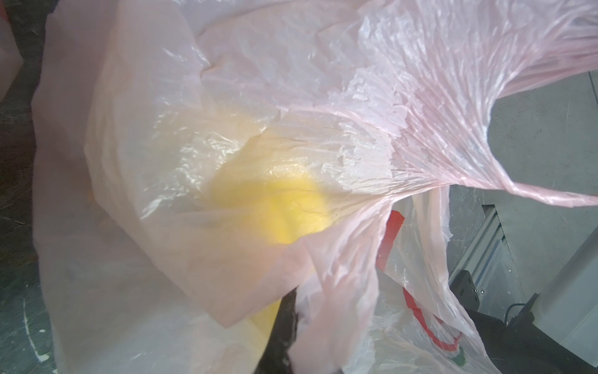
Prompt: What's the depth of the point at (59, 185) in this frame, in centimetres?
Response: 13.9

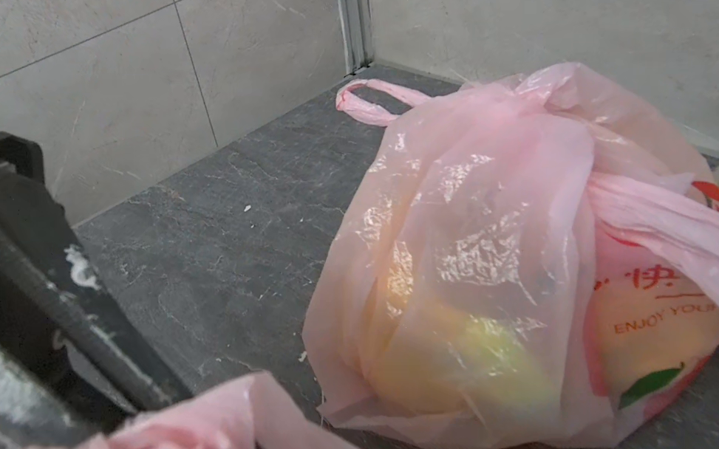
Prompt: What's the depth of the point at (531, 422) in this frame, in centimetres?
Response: 26.0

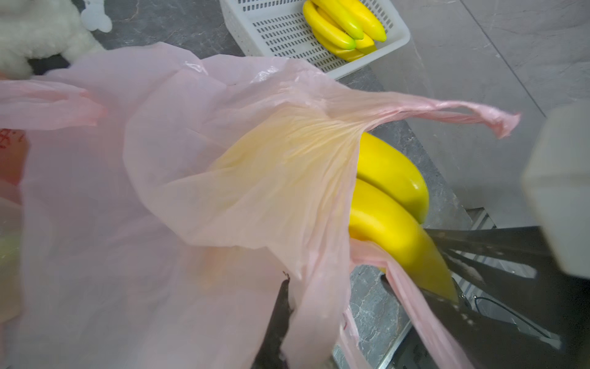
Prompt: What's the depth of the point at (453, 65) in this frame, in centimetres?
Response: 44.7

